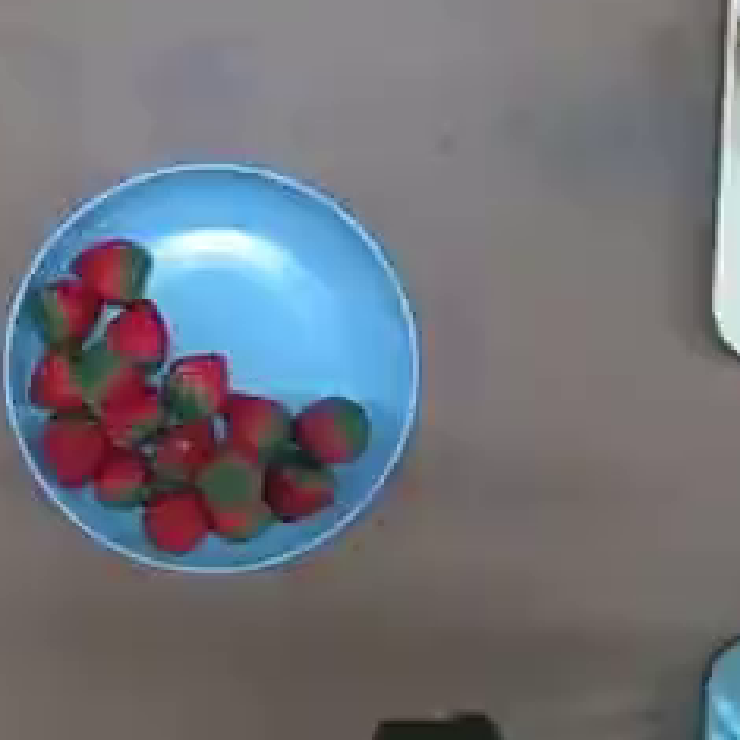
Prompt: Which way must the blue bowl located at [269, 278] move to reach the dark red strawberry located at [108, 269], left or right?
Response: Left

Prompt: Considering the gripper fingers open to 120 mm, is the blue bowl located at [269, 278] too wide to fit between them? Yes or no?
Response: Yes

